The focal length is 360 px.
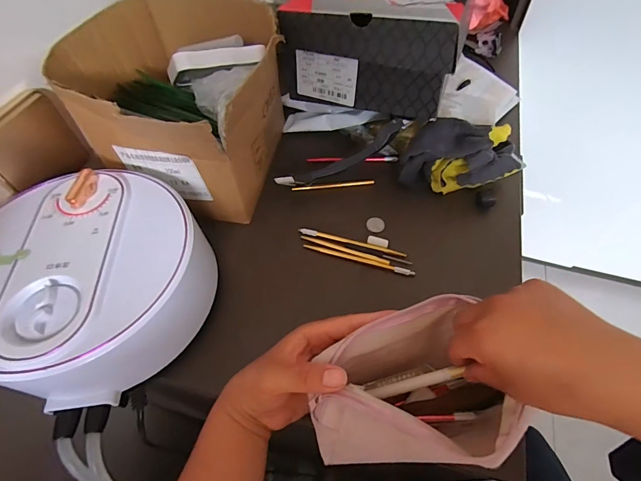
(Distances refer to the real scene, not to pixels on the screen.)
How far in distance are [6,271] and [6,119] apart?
0.476 feet

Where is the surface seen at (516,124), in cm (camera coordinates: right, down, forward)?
(31.5, -18.5, 55.3)

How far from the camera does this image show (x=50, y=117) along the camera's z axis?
399 mm

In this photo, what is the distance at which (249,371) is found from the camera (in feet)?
0.94

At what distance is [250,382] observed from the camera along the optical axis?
0.28 metres

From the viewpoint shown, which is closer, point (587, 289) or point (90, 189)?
point (90, 189)

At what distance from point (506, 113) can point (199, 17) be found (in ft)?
1.50

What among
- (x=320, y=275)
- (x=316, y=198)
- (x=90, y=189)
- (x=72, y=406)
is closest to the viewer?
(x=72, y=406)

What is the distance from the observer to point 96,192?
0.36 metres

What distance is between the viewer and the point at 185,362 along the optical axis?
1.203ft

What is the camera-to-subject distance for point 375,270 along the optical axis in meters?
0.41

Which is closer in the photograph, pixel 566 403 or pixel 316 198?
pixel 566 403

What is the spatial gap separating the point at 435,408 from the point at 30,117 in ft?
1.54

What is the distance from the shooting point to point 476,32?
2.137 ft

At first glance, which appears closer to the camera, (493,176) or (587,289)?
(493,176)

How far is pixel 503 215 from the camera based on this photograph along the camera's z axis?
43.9 cm

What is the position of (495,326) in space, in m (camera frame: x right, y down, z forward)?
(0.109, 0.053, 0.215)

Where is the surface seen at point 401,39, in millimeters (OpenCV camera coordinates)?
(91, -219, 389)

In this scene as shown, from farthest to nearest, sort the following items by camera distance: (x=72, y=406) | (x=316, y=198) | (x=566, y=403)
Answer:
(x=316, y=198) → (x=72, y=406) → (x=566, y=403)

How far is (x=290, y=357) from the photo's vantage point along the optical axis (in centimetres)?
28.4

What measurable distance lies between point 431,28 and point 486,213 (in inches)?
8.86

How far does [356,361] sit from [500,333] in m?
0.11

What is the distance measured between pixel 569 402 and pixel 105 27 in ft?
1.81
